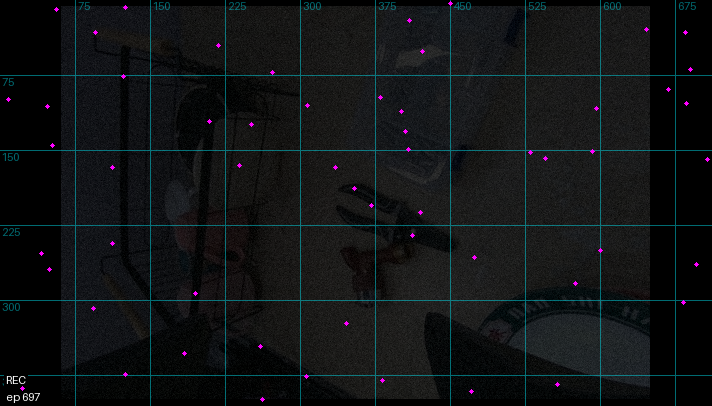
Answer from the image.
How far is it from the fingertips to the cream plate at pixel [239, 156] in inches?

16.8

